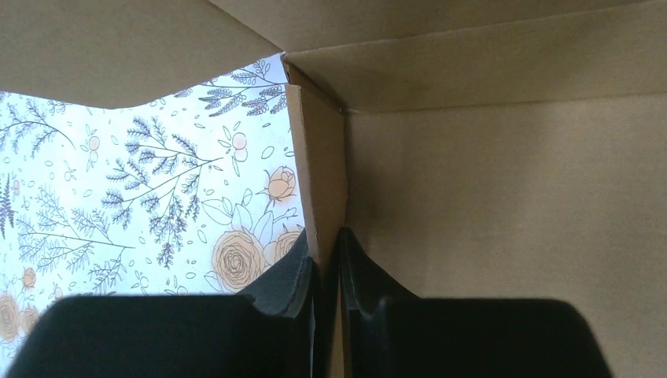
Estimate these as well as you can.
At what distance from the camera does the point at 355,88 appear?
139 millimetres

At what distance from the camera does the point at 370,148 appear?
158 millimetres

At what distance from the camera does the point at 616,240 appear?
131 millimetres

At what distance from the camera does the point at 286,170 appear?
186 millimetres

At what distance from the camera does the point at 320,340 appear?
108 millimetres

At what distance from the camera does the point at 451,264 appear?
152 millimetres

